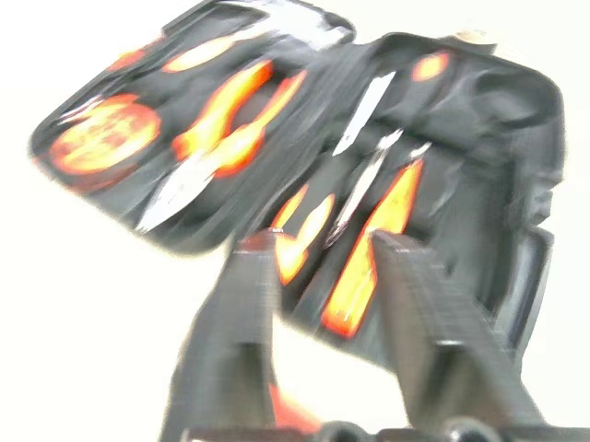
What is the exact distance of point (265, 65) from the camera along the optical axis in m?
0.253

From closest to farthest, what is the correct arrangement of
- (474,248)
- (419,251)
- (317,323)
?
(419,251)
(317,323)
(474,248)

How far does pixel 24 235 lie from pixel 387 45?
268 millimetres

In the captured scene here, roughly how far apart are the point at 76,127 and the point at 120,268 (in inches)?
3.68

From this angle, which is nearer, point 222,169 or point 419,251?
point 419,251

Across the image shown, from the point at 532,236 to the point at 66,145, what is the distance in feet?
0.837

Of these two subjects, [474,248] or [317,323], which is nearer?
[317,323]

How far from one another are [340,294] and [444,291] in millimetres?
99

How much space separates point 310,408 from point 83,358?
107 mm

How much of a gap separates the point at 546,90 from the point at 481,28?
0.345ft

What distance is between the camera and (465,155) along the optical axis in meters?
0.227

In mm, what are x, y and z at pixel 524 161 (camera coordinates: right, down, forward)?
(133, -36, 210)

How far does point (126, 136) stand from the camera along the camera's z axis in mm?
212

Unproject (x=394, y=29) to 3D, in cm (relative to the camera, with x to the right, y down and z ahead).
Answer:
(8.5, -16.6, 30.9)

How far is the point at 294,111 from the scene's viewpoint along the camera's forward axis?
0.224 m

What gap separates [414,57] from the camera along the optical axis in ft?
0.890

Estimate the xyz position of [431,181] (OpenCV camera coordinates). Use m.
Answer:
(0.076, -0.023, 0.202)

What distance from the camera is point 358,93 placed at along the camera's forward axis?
243 millimetres

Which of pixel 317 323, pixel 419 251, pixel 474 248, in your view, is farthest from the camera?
pixel 474 248

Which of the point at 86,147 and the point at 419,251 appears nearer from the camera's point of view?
the point at 419,251

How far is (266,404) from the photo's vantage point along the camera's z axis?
67 millimetres

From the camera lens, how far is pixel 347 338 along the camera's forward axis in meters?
0.154

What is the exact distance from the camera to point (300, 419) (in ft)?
0.503
